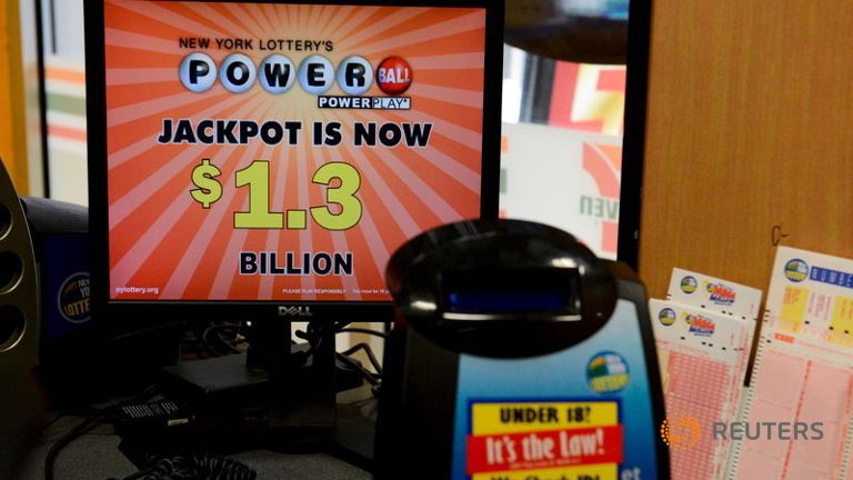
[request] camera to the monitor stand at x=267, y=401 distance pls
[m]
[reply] 1.29 m
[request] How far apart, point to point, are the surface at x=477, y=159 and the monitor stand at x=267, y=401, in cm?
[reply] 31 cm
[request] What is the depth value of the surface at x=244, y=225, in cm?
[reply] 125 cm
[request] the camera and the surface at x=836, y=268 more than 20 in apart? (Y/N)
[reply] Y
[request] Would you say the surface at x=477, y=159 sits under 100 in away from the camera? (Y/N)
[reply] Y
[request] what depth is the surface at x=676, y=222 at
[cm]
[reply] 114 cm
